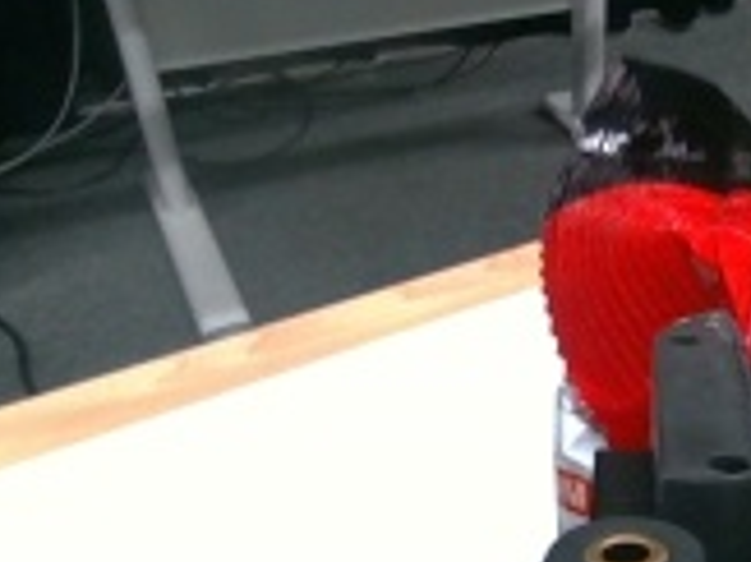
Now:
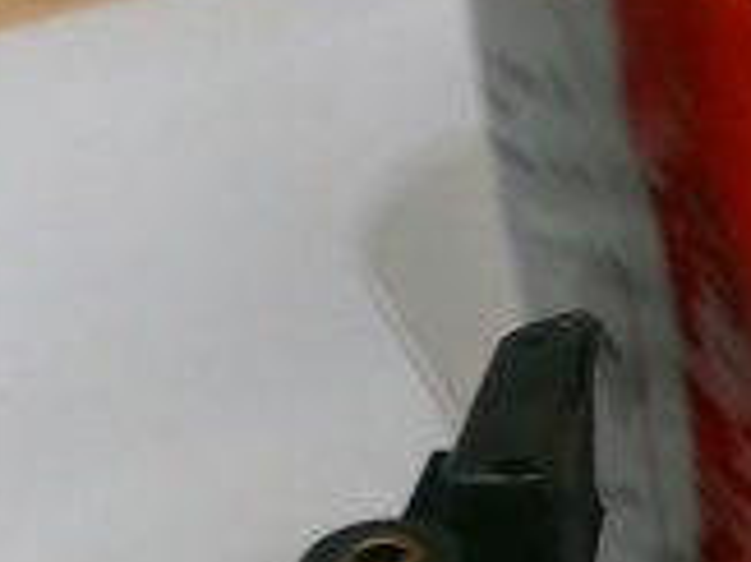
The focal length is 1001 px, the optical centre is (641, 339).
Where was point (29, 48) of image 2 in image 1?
[53, 478]
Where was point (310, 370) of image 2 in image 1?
out of view
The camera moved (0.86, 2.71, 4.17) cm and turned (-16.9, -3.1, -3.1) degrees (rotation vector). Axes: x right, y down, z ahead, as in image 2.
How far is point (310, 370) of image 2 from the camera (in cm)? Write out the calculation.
Same point in image 1: out of view, so can't triangulate
Estimated depth ≈ 26.3 cm
